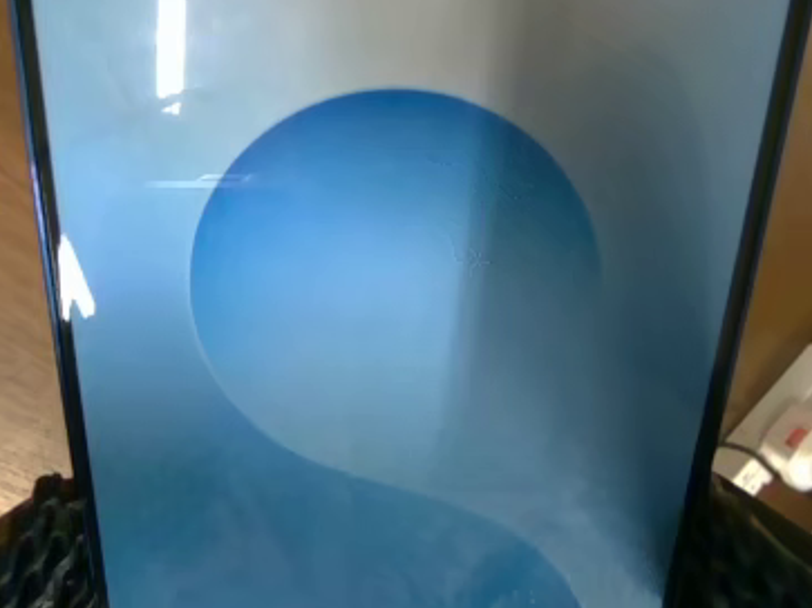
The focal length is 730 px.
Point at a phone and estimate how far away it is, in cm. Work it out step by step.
Pixel: (408, 77)
Edge pixels: (45, 259), (752, 259)
Span in the image = 752 - 45 = 707 px
True span ≈ 7.9 cm
Depth = focal length · true span / span in the image = 730 · 7.9 / 707 = 8.2 cm
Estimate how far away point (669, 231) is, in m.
0.081
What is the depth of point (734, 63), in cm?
7.5
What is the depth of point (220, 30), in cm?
7.4
